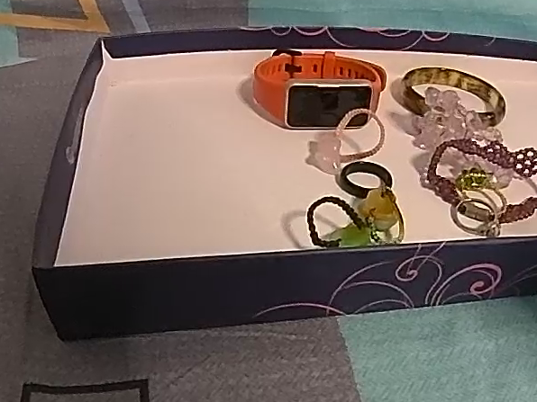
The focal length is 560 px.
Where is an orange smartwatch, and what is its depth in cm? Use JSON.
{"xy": [307, 92], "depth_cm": 24.6}
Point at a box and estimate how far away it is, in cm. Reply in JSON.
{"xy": [177, 193], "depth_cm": 22.1}
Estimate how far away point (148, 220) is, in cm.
20.8
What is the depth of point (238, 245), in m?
0.202
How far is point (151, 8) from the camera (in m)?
0.340
